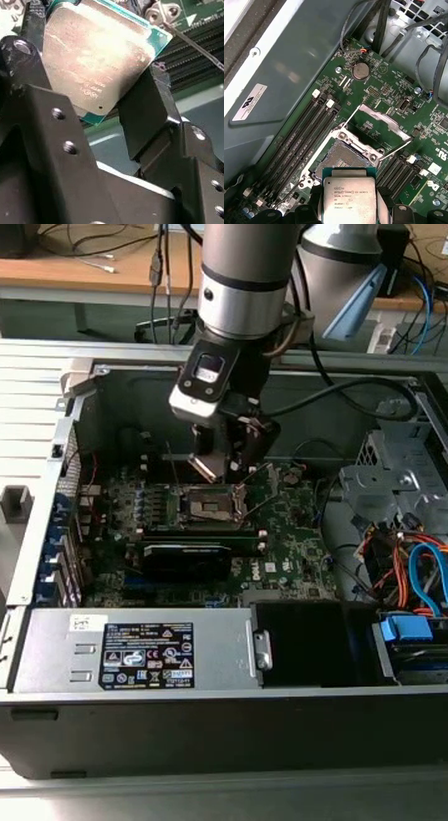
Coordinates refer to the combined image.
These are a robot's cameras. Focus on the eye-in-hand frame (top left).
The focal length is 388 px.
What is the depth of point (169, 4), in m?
0.226
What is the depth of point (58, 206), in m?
0.068
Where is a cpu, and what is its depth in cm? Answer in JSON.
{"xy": [97, 58], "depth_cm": 14.4}
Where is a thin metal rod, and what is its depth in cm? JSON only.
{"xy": [207, 57], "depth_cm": 23.9}
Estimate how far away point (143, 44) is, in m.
0.143
